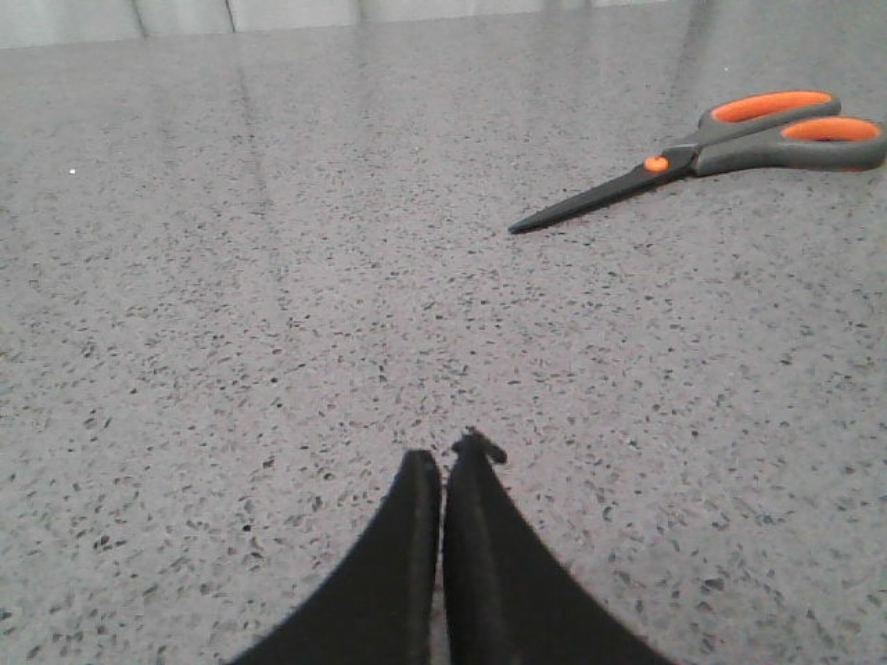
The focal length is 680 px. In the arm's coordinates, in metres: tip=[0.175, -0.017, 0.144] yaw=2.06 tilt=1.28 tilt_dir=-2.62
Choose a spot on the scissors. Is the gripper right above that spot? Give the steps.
Scissors: at (707, 154)
Spot straight below the gripper: (450, 618)
Offset right in the image: about 0.116 m
Offset up in the image: about 0.212 m
Image right, in the arm's axes = (cos(yaw), sin(yaw)) = (cos(2.06), sin(2.06)) = (-0.470, 0.883)
Image up, in the arm's axes = (-sin(yaw), cos(yaw)) = (-0.883, -0.470)
Move = offset right * image right + offset up * image up = 0.116 * (-0.470, 0.883) + 0.212 * (-0.883, -0.470) = (-0.242, 0.003) m
Goal = tip + move = (0.175, -0.017) + (-0.242, 0.003) = (-0.067, -0.014) m
Distance to move = sqrt((-0.242)^2 + 0.003^2) = 0.242 m
Lined up (within 0.02 m)? 0.242 >= 0.02, so no
